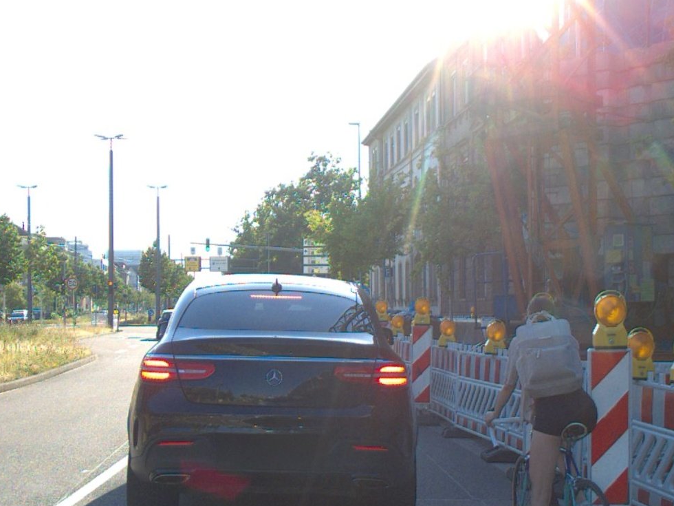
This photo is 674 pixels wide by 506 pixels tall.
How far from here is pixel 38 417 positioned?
14739 millimetres

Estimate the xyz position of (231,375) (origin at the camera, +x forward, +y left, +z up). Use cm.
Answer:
(695, 67, -73)

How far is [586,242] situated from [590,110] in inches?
73.5

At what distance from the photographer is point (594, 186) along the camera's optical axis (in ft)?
57.1

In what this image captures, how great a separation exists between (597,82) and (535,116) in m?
2.72

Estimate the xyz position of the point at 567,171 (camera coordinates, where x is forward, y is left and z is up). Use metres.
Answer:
(15.01, -3.07, 1.03)

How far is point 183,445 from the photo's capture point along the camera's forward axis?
22.7 ft

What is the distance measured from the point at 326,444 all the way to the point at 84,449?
526cm

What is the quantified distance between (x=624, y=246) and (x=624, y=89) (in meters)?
3.28

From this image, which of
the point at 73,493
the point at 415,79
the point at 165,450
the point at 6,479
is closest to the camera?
the point at 165,450

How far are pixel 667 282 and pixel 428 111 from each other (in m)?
39.9

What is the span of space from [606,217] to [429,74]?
3634cm

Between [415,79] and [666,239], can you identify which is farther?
[415,79]

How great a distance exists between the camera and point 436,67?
51.9 metres

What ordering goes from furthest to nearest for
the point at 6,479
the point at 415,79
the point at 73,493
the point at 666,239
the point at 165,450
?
the point at 415,79 → the point at 666,239 → the point at 6,479 → the point at 73,493 → the point at 165,450

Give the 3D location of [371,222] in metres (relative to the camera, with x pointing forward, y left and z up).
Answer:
(43.25, -1.30, 1.12)

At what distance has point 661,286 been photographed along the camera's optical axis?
1608 cm

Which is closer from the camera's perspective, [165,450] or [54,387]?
[165,450]

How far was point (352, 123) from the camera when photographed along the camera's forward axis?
55.4 m

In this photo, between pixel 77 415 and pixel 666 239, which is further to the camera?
pixel 666 239

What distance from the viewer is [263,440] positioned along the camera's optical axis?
6.87 metres

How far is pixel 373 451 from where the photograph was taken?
7.00m

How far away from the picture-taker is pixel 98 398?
59.5ft
